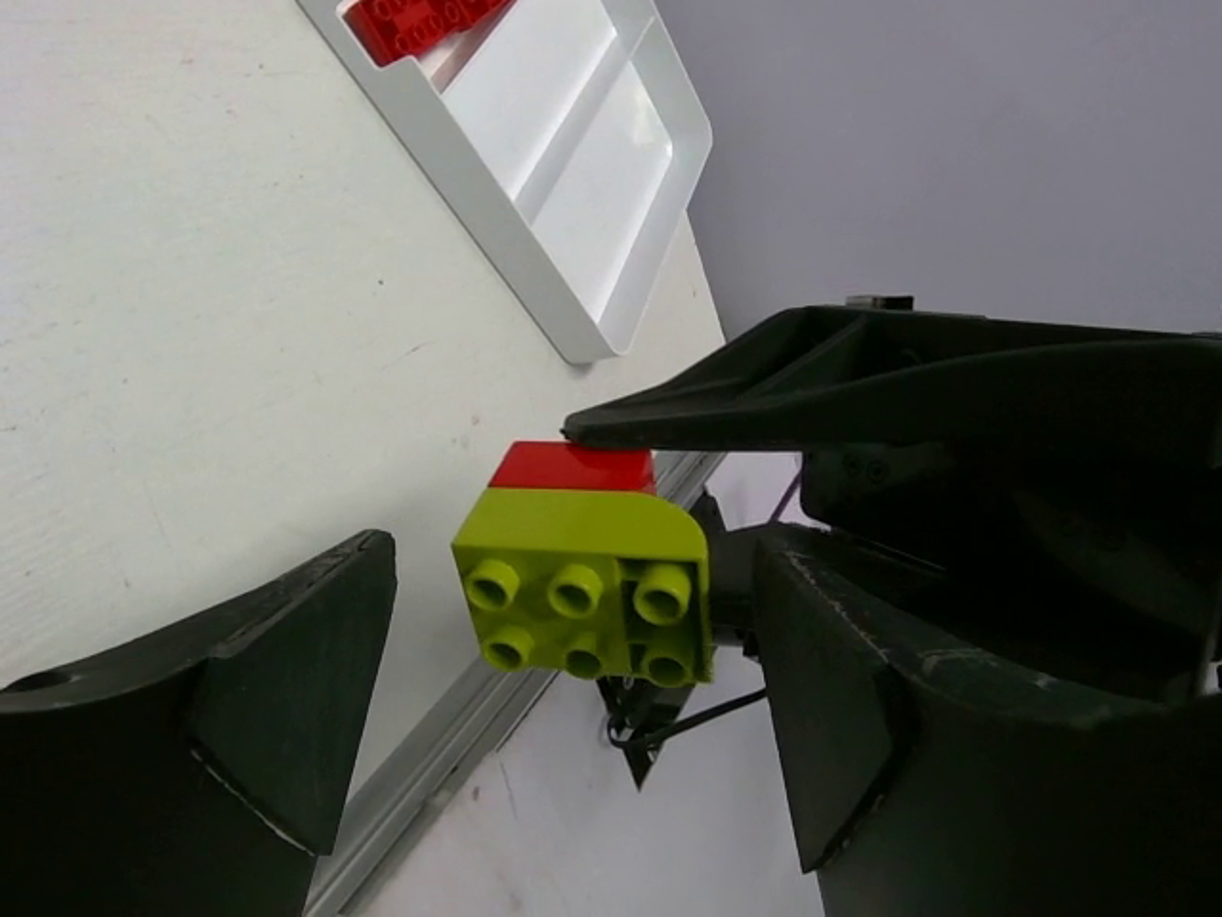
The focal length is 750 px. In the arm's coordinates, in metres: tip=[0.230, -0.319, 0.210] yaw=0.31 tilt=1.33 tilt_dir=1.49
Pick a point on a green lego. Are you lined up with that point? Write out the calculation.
Green lego: pixel (583, 581)
Going straight down, the gripper lands at: (569, 550)
Gap right in the picture ≈ -0.013 m
Gap up in the picture ≈ -0.008 m
Picture right, in the arm's axes = (cos(yaw), sin(yaw)) = (cos(0.31), sin(0.31)) = (0.952, 0.305)
Picture up, in the arm's axes = (-sin(yaw), cos(yaw)) = (-0.305, 0.952)
Move = gap right × picture right + gap up × picture up = -0.013 × (0.952, 0.305) + (-0.008) × (-0.305, 0.952) = (-0.010, -0.012) m
Goal = tip + move = (0.230, -0.319) + (-0.010, -0.012) = (0.220, -0.331) m
Length of the move = √((-0.010)² + (-0.012)²) = 0.016 m
Lined up (within 0.02 m)? 0.016 < 0.02, so yes
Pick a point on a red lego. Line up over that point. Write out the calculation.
Red lego: pixel (558, 467)
Going straight down, the gripper lands at: (569, 550)
Gap right in the picture ≈ 0.000 m
Gap up in the picture ≈ 0.018 m
Picture right, in the arm's axes = (cos(yaw), sin(yaw)) = (cos(0.31), sin(0.31)) = (0.952, 0.305)
Picture up, in the arm's axes = (-sin(yaw), cos(yaw)) = (-0.305, 0.952)
Move = gap right × picture right + gap up × picture up = 0.000 × (0.952, 0.305) + 0.018 × (-0.305, 0.952) = (-0.005, 0.017) m
Goal = tip + move = (0.230, -0.319) + (-0.005, 0.017) = (0.225, -0.302) m
Length of the move = √((-0.005)² + 0.017²) = 0.018 m
Already lined up (within 0.02 m)? 0.018 < 0.02, so yes
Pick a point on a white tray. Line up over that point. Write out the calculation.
White tray: pixel (554, 119)
Going straight down, the gripper lands at: (569, 550)
Gap right in the picture ≈ 0.211 m
Gap up in the picture ≈ 0.312 m
Picture right, in the arm's axes = (cos(yaw), sin(yaw)) = (cos(0.31), sin(0.31)) = (0.952, 0.305)
Picture up, in the arm's axes = (-sin(yaw), cos(yaw)) = (-0.305, 0.952)
Move = gap right × picture right + gap up × picture up = 0.211 × (0.952, 0.305) + 0.312 × (-0.305, 0.952) = (0.106, 0.361) m
Goal = tip + move = (0.230, -0.319) + (0.106, 0.361) = (0.336, 0.042) m
Length of the move = √(0.106² + 0.361²) = 0.376 m
Already lined up (within 0.02 m)? 0.376 ≥ 0.02, so no
